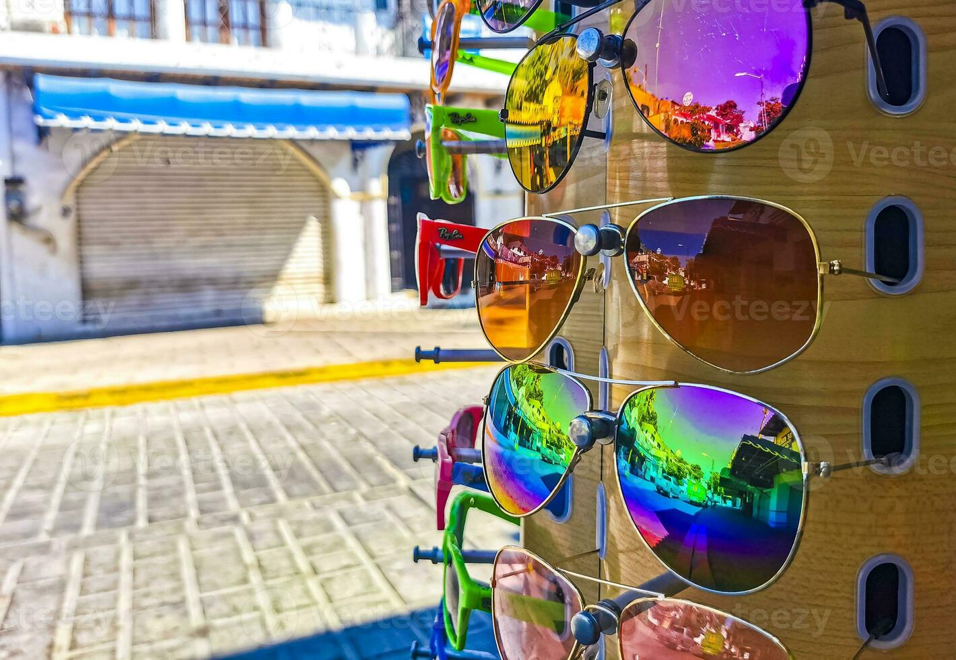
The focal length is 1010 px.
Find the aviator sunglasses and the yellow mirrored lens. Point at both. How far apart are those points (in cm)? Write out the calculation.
Aviator sunglasses: pixel (672, 275), depth ≈ 33.6 cm
Yellow mirrored lens: pixel (547, 112), depth ≈ 38.5 cm
Difference across the image ≈ 7.6 cm
Depth difference = 38.5 - 33.6 = 4.9 cm
Total distance = √(difference across the image² + depth difference²) = √(7.6² + 4.9²) = 9.0 cm
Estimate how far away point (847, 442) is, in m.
0.324
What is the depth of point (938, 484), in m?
0.325
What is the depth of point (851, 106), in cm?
31.5
